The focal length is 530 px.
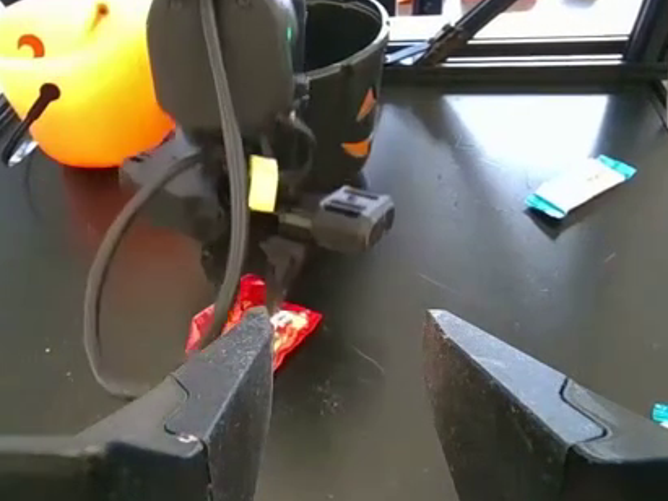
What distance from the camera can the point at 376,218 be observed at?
286mm

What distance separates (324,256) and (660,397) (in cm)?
23.7

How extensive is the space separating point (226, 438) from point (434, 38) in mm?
582

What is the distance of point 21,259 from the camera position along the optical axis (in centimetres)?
43.6

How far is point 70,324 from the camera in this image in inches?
15.21

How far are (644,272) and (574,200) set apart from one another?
0.077m

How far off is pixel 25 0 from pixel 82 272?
31.3 centimetres

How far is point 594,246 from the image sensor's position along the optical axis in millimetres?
418

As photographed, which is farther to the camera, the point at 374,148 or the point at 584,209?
the point at 374,148

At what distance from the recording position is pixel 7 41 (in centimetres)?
49.0

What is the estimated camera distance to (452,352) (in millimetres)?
86

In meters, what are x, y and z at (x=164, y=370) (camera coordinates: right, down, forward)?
(-0.118, 0.083, 0.357)

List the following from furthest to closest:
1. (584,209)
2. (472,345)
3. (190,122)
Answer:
1. (584,209)
2. (190,122)
3. (472,345)

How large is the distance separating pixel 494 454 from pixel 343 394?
0.275 m

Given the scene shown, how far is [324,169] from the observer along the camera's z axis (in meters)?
0.419

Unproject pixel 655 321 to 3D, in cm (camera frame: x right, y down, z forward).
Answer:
(21.2, 4.7, 37.0)

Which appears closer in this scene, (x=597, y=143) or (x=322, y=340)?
(x=322, y=340)

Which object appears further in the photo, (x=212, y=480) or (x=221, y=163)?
(x=221, y=163)

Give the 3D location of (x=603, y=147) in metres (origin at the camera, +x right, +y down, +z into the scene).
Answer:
(0.244, -0.094, 0.502)

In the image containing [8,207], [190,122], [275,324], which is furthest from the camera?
[8,207]

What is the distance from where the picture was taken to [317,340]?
36.8 centimetres

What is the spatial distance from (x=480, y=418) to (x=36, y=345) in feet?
1.269

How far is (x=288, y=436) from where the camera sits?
32.1cm
